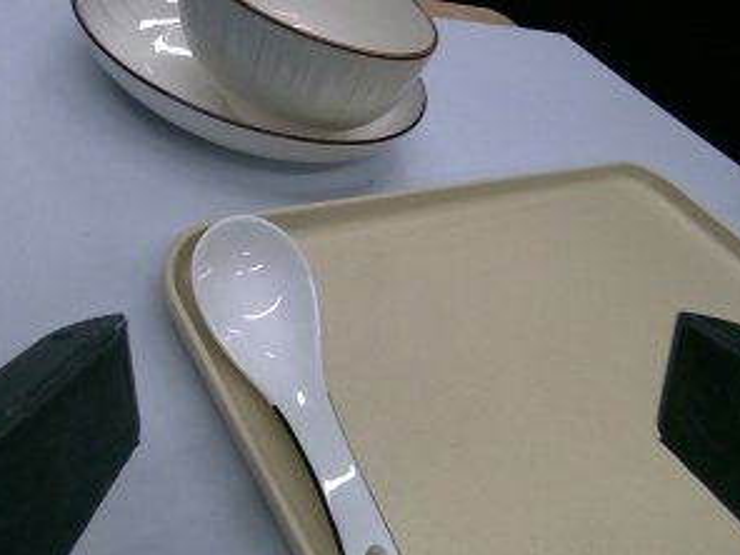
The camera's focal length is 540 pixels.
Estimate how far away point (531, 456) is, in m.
0.19
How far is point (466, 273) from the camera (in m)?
0.25
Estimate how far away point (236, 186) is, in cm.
23.9
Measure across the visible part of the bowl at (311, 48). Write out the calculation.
Actual size ≈ 9.0 cm
Edges: (203, 65), (423, 65)
Apparent size = 423 − 203 = 220 px
